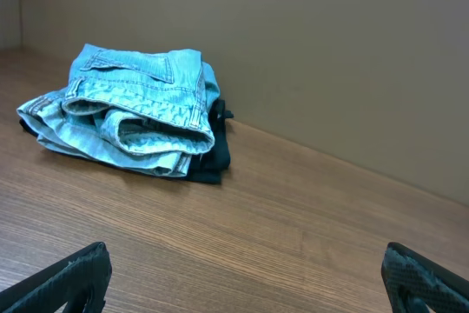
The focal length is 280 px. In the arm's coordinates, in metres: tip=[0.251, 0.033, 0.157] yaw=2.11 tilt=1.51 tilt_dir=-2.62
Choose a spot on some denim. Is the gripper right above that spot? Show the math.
Denim: pixel (123, 120)
Spot straight below the gripper: below the image
Offset right in the image ≈ -0.131 m
Offset up in the image ≈ 0.266 m
Image right, in the arm's axes = (cos(yaw), sin(yaw)) = (cos(2.11), sin(2.11)) = (-0.513, 0.858)
Image up, in the arm's axes = (-sin(yaw), cos(yaw)) = (-0.858, -0.513)
Move = offset right × image right + offset up × image up = -0.131 × (-0.513, 0.858) + 0.266 × (-0.858, -0.513) = (-0.161, -0.249) m
Target = tip + move = (0.251, 0.033) + (-0.161, -0.249) = (0.090, -0.216) m
Length of the move = √((-0.161)² + (-0.249)²) = 0.297 m
Lined up (within 0.02 m)? 0.297 ≥ 0.02, so no
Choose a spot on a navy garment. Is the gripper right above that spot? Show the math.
Navy garment: pixel (208, 164)
Spot straight below the gripper: below the image
Offset right in the image ≈ -0.011 m
Offset up in the image ≈ 0.284 m
Image right, in the arm's axes = (cos(yaw), sin(yaw)) = (cos(2.11), sin(2.11)) = (-0.513, 0.858)
Image up, in the arm's axes = (-sin(yaw), cos(yaw)) = (-0.858, -0.513)
Move = offset right × image right + offset up × image up = -0.011 × (-0.513, 0.858) + 0.284 × (-0.858, -0.513) = (-0.238, -0.155) m
Target = tip + move = (0.251, 0.033) + (-0.238, -0.155) = (0.013, -0.122) m
Length of the move = √((-0.238)² + (-0.155)²) = 0.284 m
Lined up (within 0.02 m)? 0.284 ≥ 0.02, so no
